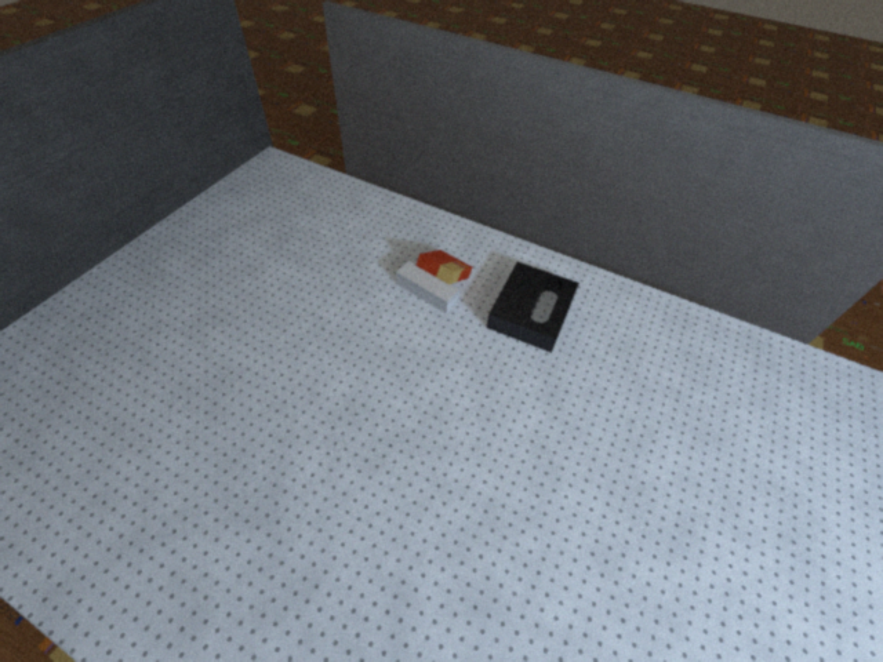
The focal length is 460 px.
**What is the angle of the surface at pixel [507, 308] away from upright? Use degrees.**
90

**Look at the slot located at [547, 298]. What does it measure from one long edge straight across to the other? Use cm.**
3.4

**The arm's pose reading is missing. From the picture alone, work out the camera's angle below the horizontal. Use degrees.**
52

